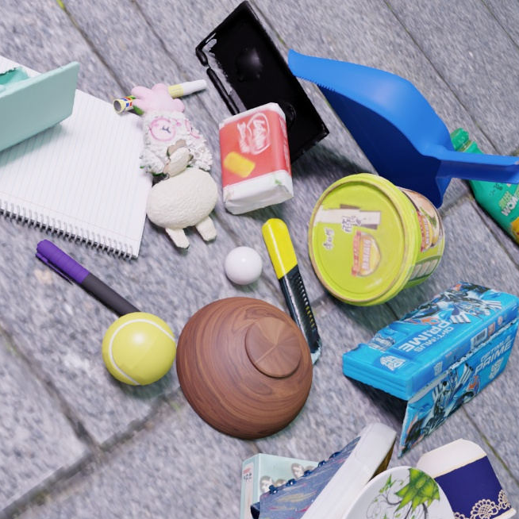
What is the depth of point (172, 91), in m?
0.811
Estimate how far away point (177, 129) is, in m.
0.759
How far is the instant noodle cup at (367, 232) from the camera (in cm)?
82.7
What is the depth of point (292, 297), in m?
0.794
